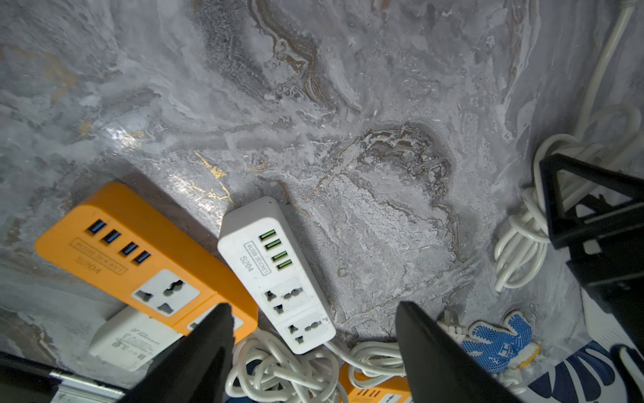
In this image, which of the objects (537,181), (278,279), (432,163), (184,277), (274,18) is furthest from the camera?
(537,181)

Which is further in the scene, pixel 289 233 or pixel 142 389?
pixel 289 233

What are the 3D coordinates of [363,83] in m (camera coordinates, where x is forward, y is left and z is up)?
(0.172, -0.035, 0.076)

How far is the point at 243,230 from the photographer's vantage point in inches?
6.49

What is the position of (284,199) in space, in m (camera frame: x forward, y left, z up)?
(0.196, 0.028, -0.008)

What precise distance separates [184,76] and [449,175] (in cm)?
23.9

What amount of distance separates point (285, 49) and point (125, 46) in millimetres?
95

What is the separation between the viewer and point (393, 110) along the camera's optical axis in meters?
0.19

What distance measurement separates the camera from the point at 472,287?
312mm

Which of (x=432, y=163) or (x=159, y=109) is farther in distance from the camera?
(x=432, y=163)

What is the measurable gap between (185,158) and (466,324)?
429 millimetres

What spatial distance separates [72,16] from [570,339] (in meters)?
0.84

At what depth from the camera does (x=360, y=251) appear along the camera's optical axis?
9.43 inches

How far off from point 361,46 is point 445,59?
0.236ft

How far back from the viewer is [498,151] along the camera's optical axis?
22.6cm

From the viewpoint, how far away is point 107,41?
0.13 meters

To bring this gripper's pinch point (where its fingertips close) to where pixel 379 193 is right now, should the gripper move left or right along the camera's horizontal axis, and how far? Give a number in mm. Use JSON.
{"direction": "right", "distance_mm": 60}

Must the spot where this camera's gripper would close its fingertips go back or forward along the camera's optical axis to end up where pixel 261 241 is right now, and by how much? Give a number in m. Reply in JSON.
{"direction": "forward", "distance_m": 0.078}

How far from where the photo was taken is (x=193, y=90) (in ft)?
0.49

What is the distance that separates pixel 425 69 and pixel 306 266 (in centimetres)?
18.5

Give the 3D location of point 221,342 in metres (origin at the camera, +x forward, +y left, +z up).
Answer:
(0.085, 0.036, -0.054)

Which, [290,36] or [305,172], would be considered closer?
[290,36]

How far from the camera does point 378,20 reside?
0.16 m

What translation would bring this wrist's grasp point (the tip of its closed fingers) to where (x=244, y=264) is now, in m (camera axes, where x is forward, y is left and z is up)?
(0.082, 0.057, -0.004)

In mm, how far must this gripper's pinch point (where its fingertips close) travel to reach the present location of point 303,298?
122

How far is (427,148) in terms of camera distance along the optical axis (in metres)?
0.21

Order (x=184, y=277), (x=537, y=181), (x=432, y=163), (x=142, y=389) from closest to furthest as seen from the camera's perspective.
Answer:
(x=142, y=389), (x=184, y=277), (x=432, y=163), (x=537, y=181)
